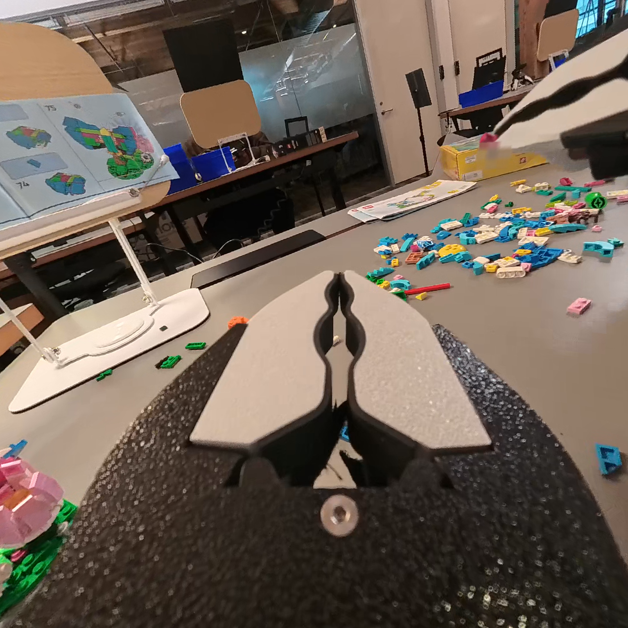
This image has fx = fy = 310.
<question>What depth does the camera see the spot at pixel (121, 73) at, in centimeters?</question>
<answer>The camera is 322.4 cm from the spot at pixel (121, 73).</answer>
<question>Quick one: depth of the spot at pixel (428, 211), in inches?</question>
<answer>20.4 in.</answer>
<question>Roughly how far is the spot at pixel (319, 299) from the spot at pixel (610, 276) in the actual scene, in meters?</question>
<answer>Close to 0.273 m.</answer>
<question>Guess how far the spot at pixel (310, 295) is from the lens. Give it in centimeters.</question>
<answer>The depth is 10.9 cm.</answer>
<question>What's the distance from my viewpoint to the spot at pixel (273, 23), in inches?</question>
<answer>It's 124.8 in away.</answer>
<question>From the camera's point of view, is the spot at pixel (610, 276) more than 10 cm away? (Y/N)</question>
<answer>Y</answer>
